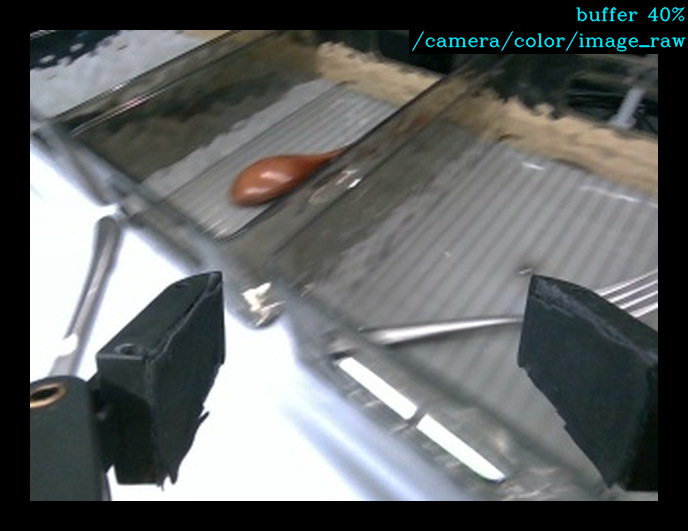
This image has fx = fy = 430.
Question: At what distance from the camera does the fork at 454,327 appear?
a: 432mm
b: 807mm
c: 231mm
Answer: c: 231mm

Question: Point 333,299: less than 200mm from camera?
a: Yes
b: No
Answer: b: No

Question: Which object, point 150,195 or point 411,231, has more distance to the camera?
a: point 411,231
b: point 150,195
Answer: a: point 411,231

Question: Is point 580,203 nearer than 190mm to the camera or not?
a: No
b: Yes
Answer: a: No

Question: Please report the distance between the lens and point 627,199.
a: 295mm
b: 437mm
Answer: a: 295mm

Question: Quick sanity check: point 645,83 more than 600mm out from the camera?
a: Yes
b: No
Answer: b: No

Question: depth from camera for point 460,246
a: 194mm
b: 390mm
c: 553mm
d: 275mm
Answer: d: 275mm

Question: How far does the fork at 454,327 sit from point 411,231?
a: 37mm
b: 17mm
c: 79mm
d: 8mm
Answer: c: 79mm

